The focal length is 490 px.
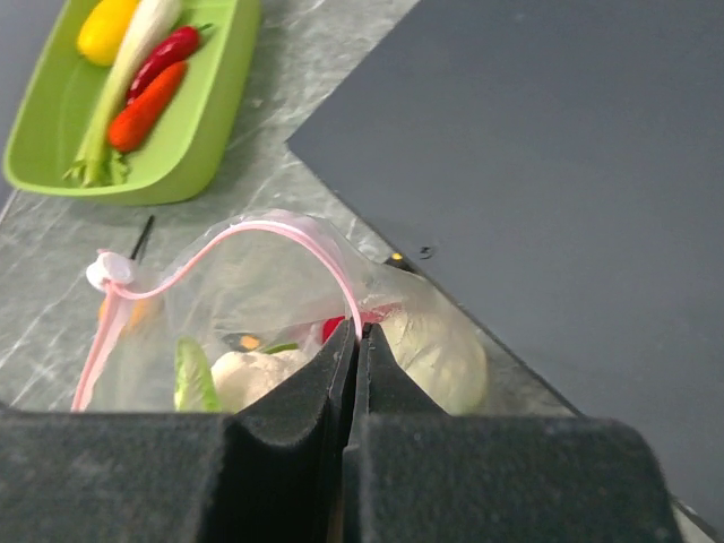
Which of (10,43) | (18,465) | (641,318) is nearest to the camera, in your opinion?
(18,465)

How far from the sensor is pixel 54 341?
58.5 cm

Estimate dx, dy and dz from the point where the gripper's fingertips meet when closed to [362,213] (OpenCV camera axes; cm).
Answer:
(0.1, -4.0, 3.3)

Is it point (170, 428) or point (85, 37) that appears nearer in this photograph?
point (170, 428)

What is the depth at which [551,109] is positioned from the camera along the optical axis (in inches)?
6.27

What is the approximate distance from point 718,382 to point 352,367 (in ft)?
0.269

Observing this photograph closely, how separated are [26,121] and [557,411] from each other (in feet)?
2.232

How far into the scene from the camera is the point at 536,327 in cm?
13.2

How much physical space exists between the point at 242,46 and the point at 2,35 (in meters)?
0.371

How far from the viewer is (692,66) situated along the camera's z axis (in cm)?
14.1

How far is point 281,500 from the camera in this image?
0.162 feet

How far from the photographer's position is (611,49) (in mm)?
157

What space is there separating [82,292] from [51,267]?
0.070 metres

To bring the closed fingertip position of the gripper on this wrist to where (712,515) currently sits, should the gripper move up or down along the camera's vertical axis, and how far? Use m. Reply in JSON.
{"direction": "down", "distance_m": 0.032}

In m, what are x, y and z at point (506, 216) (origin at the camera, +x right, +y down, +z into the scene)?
(0.045, -0.017, 0.151)

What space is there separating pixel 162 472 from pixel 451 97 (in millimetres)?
178

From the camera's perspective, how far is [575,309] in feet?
0.424

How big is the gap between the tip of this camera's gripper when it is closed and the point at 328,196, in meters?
0.389

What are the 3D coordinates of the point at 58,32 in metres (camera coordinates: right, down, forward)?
(-0.393, -0.310, 0.642)

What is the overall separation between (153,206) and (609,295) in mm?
578

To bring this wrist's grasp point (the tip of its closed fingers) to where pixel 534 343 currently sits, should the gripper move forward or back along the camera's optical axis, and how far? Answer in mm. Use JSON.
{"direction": "back", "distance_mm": 19}

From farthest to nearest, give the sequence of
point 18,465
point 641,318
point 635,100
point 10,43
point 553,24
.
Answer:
point 10,43
point 553,24
point 635,100
point 641,318
point 18,465

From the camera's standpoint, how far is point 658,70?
14.5 centimetres

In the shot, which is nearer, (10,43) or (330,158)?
(330,158)

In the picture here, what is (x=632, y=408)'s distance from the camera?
0.113m

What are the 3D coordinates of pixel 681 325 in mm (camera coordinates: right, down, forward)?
(77, 13, 115)

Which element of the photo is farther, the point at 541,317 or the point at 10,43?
the point at 10,43
